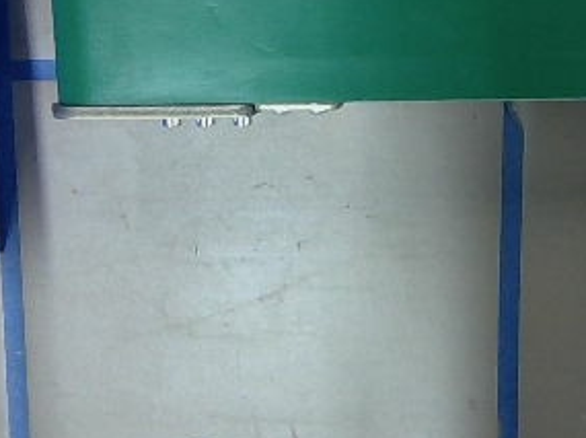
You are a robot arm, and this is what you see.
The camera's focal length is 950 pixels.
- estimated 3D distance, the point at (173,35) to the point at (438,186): 145mm
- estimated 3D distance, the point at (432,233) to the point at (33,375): 207mm
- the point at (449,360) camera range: 467mm
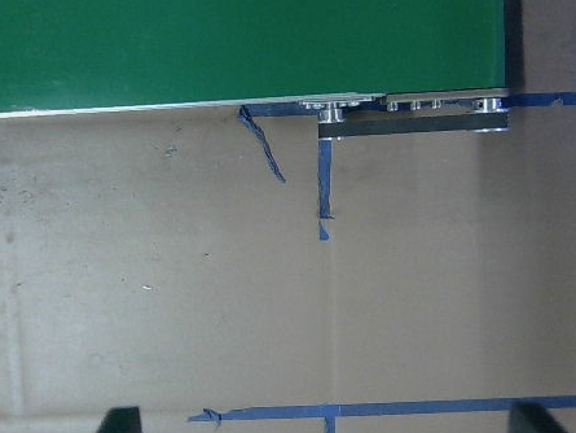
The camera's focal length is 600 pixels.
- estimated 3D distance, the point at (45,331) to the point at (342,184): 259mm
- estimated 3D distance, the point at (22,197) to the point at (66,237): 45mm
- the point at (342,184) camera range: 463mm
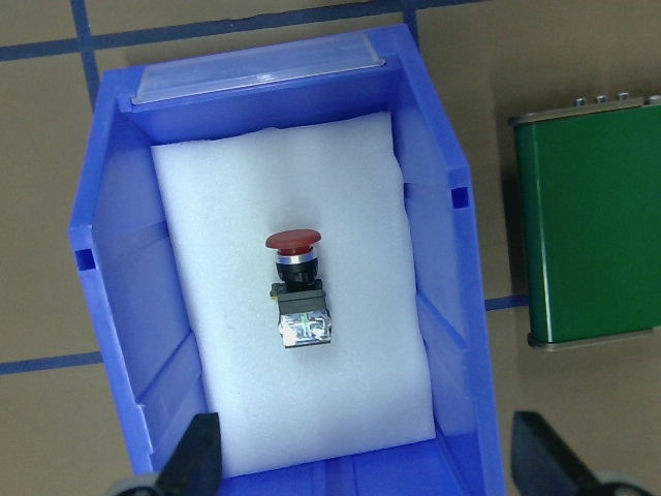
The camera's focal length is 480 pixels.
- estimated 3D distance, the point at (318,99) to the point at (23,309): 285mm
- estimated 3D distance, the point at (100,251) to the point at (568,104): 346mm
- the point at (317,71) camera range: 296mm
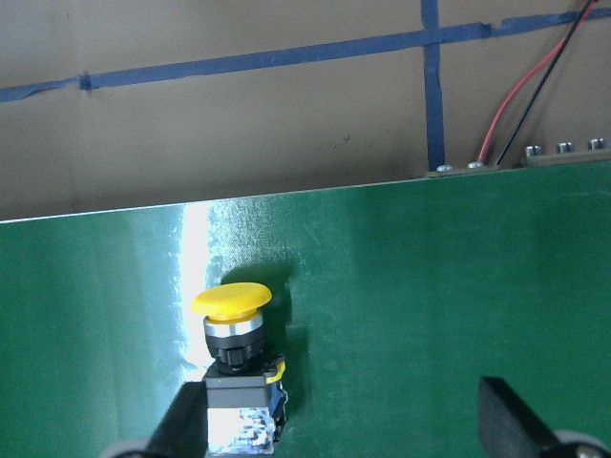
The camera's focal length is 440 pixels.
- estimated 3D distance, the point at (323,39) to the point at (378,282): 162mm
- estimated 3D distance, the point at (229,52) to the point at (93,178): 133mm
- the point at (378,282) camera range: 224mm
